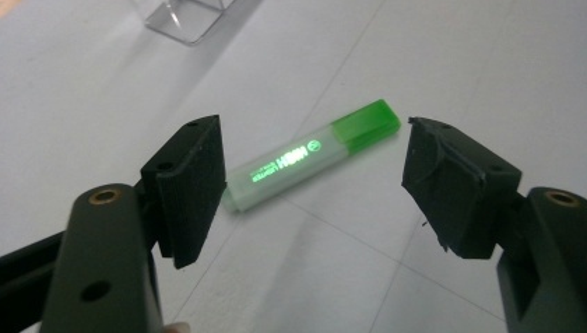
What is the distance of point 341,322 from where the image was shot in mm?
159

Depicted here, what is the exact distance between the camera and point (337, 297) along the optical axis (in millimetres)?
164

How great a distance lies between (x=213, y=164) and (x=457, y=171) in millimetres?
75

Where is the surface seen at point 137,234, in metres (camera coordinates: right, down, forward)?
(-0.033, 0.014, 0.064)

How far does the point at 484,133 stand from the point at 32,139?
1.041 ft

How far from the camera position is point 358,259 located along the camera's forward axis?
0.171 meters

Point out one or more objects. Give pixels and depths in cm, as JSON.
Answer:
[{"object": "highlighter", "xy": [313, 153], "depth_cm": 18.6}]

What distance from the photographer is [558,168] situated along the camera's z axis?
184 millimetres

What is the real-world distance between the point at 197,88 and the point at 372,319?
19.4 cm

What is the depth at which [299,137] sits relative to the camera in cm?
20.6

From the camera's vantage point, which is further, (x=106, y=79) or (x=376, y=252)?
(x=106, y=79)

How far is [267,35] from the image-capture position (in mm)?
248

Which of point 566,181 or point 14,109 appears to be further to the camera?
point 14,109

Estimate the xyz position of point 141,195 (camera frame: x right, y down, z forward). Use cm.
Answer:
(-4.0, 0.8, 8.1)

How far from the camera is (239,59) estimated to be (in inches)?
9.44

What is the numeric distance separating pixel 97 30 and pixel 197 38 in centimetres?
9.5

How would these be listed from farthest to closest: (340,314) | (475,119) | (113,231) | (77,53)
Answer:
(77,53), (475,119), (340,314), (113,231)

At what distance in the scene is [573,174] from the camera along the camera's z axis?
0.595ft
